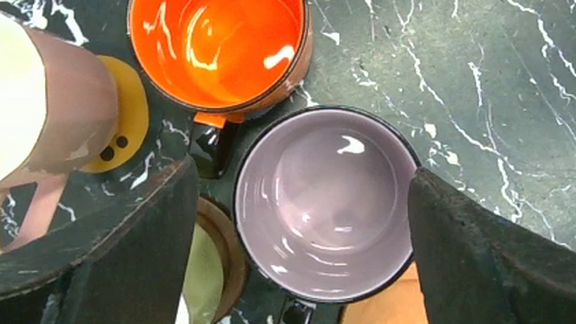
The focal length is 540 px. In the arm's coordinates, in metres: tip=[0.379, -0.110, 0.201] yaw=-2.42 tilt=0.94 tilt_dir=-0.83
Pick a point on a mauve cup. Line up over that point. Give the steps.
Mauve cup: pixel (320, 194)
Going straight down, the gripper lands at: (311, 162)
Gap right in the picture ~ 0.005 m
Gap up in the picture ~ -0.019 m
Picture right, in the arm's axes = (cos(yaw), sin(yaw)) = (cos(-2.42), sin(-2.42)) = (-0.751, -0.661)
Picture up, in the arm's axes = (-sin(yaw), cos(yaw)) = (0.661, -0.751)
Move = gap right * picture right + gap up * picture up = 0.005 * (-0.751, -0.661) + (-0.019) * (0.661, -0.751) = (-0.016, 0.011) m
New position = tip + move = (0.379, -0.110) + (-0.016, 0.011) = (0.363, -0.099) m
Distance to move = sqrt((-0.016)**2 + 0.011**2) = 0.019 m
Already lined up (within 0.02 m)? 0.019 < 0.02, so yes
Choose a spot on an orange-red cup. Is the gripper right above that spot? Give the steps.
Orange-red cup: pixel (220, 32)
Going straight down, the gripper lands at: (311, 162)
Gap right in the picture ~ -0.057 m
Gap up in the picture ~ 0.081 m
Picture right, in the arm's axes = (cos(yaw), sin(yaw)) = (cos(-2.42), sin(-2.42)) = (-0.751, -0.661)
Picture up, in the arm's axes = (-sin(yaw), cos(yaw)) = (0.661, -0.751)
Move = gap right * picture right + gap up * picture up = -0.057 * (-0.751, -0.661) + 0.081 * (0.661, -0.751) = (0.096, -0.023) m
New position = tip + move = (0.379, -0.110) + (0.096, -0.023) = (0.475, -0.133) m
Distance to move = sqrt(0.096**2 + (-0.023)**2) = 0.099 m
Lined up (within 0.02 m)? 0.099 >= 0.02, so no
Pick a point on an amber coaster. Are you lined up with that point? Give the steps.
Amber coaster: pixel (126, 141)
Going straight down, the gripper lands at: (311, 162)
Gap right in the picture ~ -0.118 m
Gap up in the picture ~ 0.012 m
Picture right, in the arm's axes = (cos(yaw), sin(yaw)) = (cos(-2.42), sin(-2.42)) = (-0.751, -0.661)
Picture up, in the arm's axes = (-sin(yaw), cos(yaw)) = (0.661, -0.751)
Move = gap right * picture right + gap up * picture up = -0.118 * (-0.751, -0.661) + 0.012 * (0.661, -0.751) = (0.097, 0.069) m
New position = tip + move = (0.379, -0.110) + (0.097, 0.069) = (0.476, -0.041) m
Distance to move = sqrt(0.097**2 + 0.069**2) = 0.119 m
Lined up (within 0.02 m)? 0.119 >= 0.02, so no
